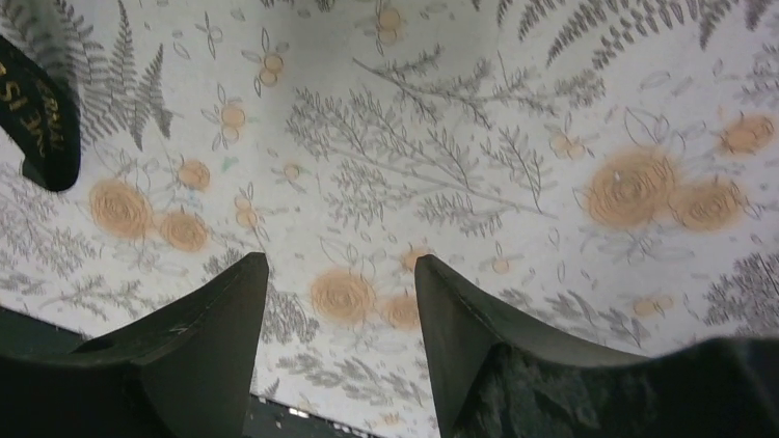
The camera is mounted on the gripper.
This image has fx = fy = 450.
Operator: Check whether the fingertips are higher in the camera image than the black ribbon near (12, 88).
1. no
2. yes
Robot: 1
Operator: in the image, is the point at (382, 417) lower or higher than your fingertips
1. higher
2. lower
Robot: 2
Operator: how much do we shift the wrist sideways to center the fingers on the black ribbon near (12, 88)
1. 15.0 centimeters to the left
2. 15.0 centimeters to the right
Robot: 1
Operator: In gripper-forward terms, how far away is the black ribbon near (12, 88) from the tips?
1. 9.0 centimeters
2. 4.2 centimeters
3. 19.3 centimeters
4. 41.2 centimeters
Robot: 1
